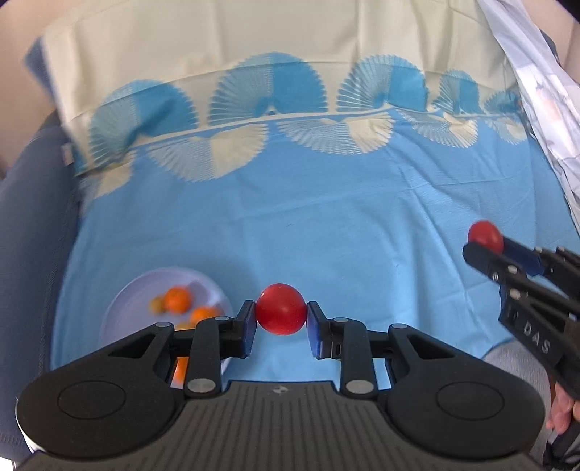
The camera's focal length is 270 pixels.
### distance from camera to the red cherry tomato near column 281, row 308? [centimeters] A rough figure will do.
It's about 13 cm away.

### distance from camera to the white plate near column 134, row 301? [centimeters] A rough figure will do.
It's about 34 cm away.

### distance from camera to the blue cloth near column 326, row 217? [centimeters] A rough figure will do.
It's about 42 cm away.

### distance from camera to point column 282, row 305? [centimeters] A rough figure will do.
It's about 13 cm away.

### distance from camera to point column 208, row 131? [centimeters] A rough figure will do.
It's about 53 cm away.

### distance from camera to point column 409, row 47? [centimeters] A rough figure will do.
It's about 47 cm away.

